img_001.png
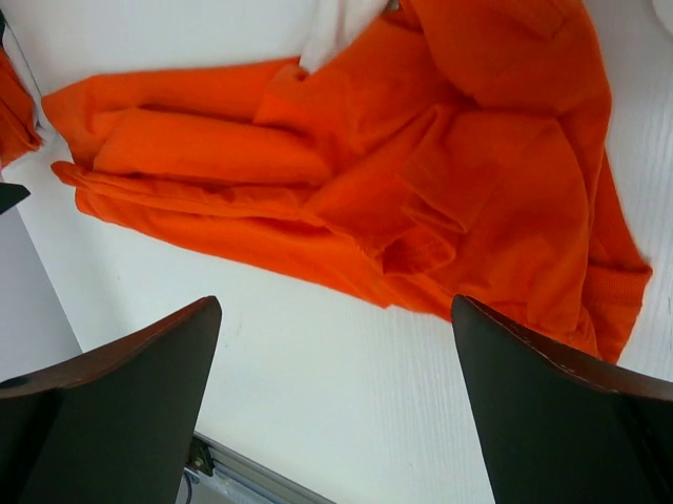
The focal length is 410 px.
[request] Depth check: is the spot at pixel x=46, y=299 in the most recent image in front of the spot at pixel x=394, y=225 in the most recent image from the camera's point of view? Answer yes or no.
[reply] no
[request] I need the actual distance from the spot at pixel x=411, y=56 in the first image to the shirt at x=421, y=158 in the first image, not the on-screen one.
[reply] 6.3 cm
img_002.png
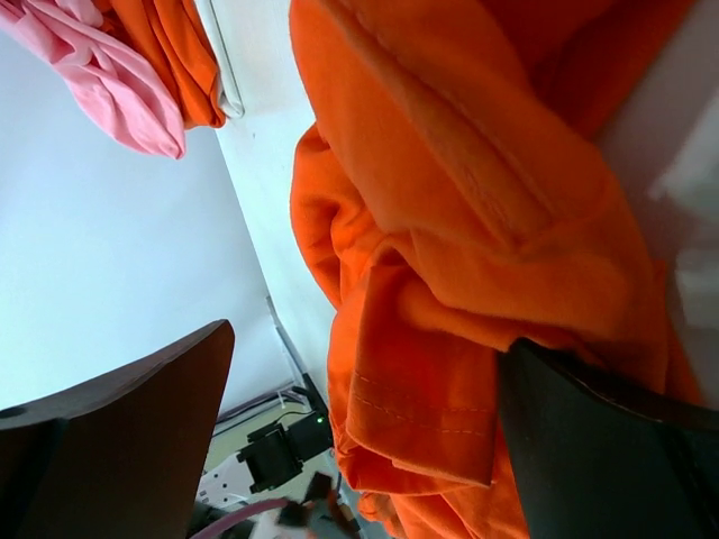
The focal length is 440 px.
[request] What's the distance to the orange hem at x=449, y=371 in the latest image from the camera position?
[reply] 12.2 cm
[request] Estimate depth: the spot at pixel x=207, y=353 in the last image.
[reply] 12.5 cm
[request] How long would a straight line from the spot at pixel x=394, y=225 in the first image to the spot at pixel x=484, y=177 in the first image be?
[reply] 6.4 cm
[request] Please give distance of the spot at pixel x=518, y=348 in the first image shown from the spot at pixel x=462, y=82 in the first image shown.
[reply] 15.8 cm
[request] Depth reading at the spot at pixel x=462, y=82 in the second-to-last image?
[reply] 20.7 cm
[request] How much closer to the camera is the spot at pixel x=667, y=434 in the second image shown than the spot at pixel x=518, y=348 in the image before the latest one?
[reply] 3.5 cm
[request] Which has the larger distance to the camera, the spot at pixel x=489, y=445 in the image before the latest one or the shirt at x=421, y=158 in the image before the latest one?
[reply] the shirt at x=421, y=158 in the image before the latest one
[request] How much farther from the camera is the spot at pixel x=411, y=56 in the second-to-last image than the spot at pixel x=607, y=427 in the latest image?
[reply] 14.8 cm
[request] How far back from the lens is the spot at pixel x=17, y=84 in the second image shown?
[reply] 54.2 cm
